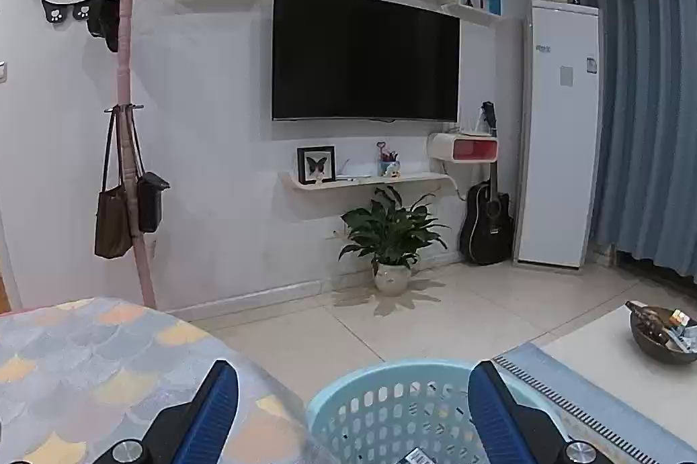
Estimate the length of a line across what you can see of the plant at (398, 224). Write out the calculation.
Real size ~ 44.7 cm
Edge pixels: (348, 236), (433, 217)
Size in pixels = sqrt((433 - 348)**2 + (236 - 217)**2) = 87 px
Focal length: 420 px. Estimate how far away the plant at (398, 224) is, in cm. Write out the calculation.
Distance = focal length * real size / size in pixels = 420 * 44.7 / 87 = 215.8 cm
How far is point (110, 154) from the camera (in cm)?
135.9
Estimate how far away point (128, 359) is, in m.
0.34
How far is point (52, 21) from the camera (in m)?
1.13
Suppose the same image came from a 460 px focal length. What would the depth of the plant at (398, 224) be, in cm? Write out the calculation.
Distance = focal length * real size / size in pixels = 460 * 44.7 / 87 = 236.3 cm
